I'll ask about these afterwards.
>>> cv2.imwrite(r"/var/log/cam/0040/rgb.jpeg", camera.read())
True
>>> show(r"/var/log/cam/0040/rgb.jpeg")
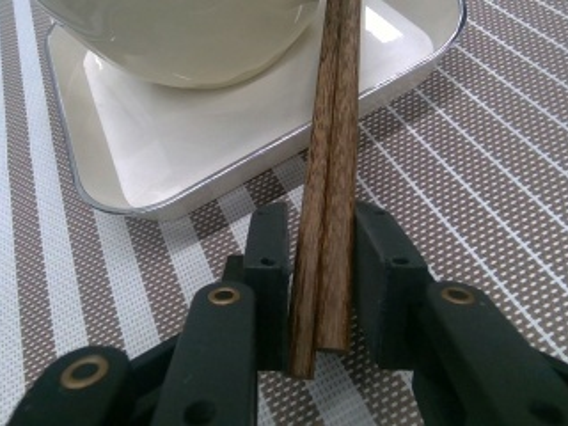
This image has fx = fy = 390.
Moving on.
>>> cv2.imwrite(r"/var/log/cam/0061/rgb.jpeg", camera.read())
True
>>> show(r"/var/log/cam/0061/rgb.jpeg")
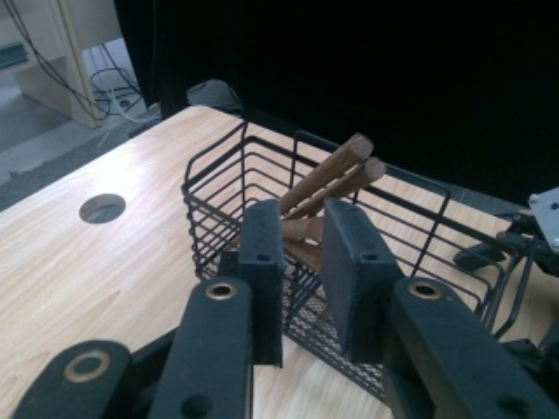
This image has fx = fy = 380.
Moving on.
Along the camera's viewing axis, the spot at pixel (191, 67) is 149.3 cm out.
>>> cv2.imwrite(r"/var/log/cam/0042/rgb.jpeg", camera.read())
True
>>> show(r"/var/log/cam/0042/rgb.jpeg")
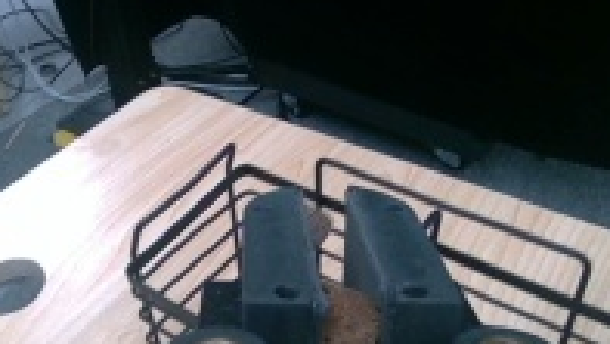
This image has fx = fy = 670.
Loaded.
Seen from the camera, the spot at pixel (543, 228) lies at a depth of 46.5 cm.
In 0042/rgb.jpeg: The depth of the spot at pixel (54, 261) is 44.1 cm.
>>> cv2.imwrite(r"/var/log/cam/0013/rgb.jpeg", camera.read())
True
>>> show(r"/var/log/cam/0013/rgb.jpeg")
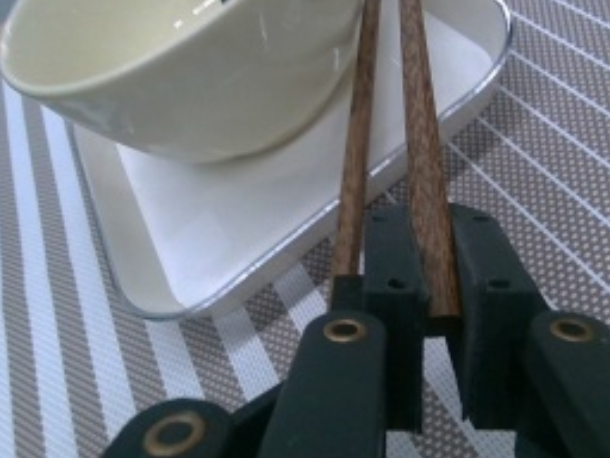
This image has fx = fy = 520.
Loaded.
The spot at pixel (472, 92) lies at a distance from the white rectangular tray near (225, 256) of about 9.6 cm.
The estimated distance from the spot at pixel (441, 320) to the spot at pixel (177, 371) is 10.7 cm.
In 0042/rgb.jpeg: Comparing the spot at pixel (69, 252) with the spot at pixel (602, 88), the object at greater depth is the spot at pixel (602, 88).
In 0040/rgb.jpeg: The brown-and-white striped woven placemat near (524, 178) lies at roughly 11.8 cm from the camera.
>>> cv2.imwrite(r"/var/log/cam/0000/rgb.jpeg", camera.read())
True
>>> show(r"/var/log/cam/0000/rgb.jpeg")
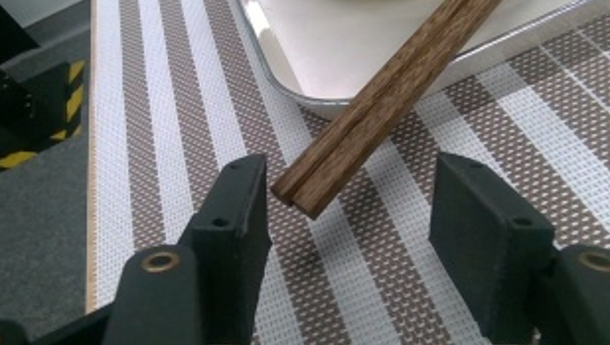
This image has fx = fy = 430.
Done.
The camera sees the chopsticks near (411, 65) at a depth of 11.0 cm.
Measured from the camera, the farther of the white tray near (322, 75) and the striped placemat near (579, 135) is the white tray.
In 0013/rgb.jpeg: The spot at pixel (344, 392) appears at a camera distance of 6.1 cm.
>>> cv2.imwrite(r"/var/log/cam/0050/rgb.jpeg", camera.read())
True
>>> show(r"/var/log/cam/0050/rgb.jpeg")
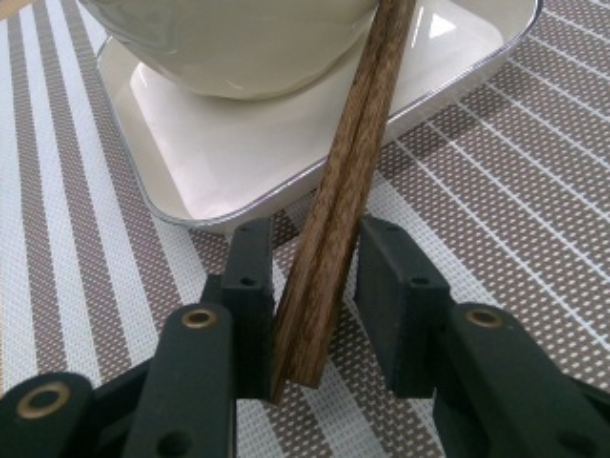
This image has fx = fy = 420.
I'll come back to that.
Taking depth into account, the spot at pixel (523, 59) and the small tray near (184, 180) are 13.2 cm apart.
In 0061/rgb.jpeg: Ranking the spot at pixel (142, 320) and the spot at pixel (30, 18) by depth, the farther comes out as the spot at pixel (30, 18).
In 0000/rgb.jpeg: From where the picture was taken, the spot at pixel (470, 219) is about 7.9 cm away.
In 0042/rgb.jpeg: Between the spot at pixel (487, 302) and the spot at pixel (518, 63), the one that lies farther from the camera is the spot at pixel (518, 63).
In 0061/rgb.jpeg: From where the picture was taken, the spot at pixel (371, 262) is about 7.6 cm away.
